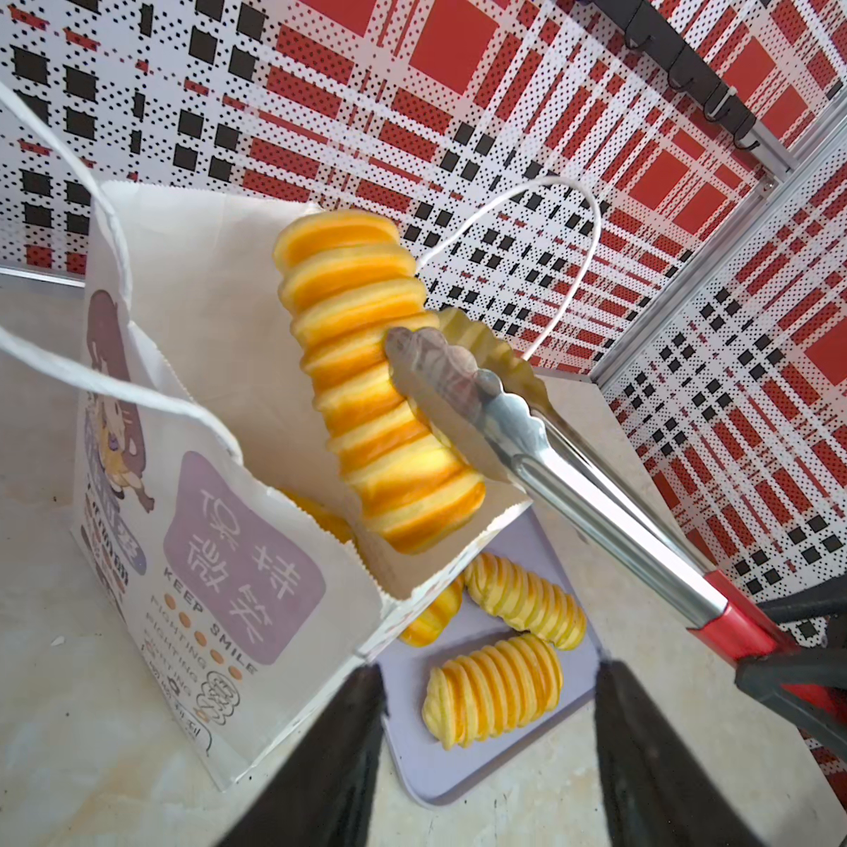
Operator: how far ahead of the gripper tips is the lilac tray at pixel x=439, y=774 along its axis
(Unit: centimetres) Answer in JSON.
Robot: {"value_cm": 16.1}
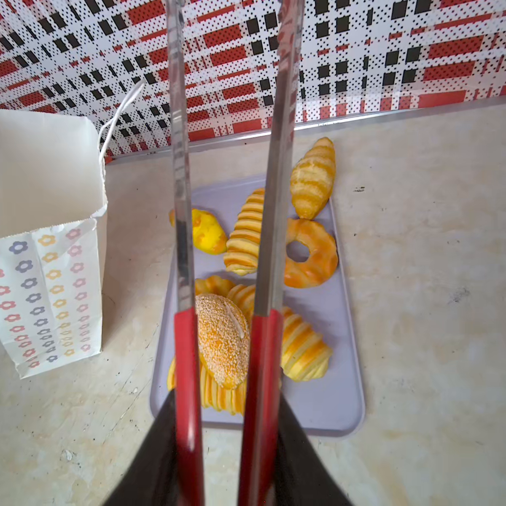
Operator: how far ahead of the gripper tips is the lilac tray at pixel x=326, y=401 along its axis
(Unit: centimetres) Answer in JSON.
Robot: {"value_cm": 15.2}
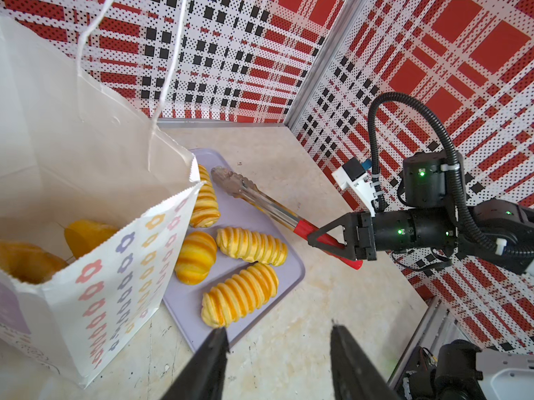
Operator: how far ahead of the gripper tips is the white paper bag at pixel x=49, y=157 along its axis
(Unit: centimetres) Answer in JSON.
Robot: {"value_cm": 20.7}
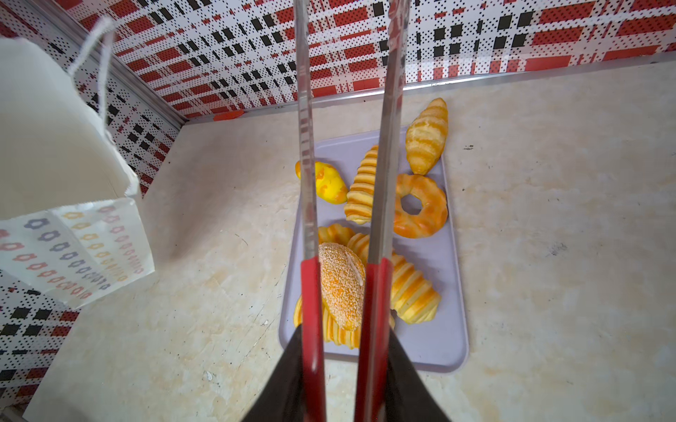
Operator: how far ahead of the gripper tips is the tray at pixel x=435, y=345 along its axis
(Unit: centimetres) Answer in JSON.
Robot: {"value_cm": 13.4}
